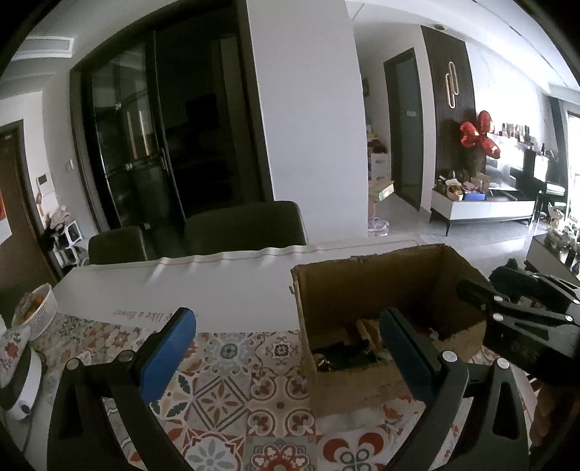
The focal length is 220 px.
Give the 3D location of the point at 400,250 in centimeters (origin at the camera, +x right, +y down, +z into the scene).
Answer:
(15.3, 0.5, 27.5)

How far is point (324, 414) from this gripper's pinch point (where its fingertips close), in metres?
0.20

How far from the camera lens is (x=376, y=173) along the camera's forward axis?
10.496ft

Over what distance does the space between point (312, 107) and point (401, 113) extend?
233.9 centimetres

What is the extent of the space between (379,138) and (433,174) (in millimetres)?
1617

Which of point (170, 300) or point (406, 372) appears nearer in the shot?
point (406, 372)

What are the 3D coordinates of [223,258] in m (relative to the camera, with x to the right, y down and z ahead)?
(-0.180, 0.034, 0.614)

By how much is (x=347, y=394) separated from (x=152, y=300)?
19.58 inches

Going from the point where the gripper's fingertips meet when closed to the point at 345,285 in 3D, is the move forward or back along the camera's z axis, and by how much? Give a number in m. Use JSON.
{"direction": "forward", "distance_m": 0.159}

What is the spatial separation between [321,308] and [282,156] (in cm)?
110.0

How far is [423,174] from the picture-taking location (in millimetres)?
2187

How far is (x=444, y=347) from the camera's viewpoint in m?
0.15

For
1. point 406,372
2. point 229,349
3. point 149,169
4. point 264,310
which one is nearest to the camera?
point 406,372

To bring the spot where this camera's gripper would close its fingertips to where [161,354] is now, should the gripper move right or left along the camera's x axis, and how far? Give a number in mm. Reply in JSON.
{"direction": "left", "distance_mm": 51}

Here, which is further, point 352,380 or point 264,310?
point 264,310

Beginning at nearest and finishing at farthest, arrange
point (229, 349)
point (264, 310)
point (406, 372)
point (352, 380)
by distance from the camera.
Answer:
point (406, 372) < point (352, 380) < point (229, 349) < point (264, 310)

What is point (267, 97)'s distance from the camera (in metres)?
1.04

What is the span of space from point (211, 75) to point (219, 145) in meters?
0.54

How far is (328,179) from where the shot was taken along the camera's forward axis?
1.29m

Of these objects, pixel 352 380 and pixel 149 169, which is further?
pixel 149 169

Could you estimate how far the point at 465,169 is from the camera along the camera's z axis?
1854 millimetres

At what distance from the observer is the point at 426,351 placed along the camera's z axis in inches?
2.69

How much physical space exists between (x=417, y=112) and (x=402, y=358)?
3052 millimetres

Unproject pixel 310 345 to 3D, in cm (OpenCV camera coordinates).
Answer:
(3.6, 15.6, 32.6)

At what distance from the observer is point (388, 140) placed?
9.717ft

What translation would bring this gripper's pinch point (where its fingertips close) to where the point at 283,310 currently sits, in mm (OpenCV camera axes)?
(-7, 89, 289)

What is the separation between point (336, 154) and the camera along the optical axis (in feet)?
4.00
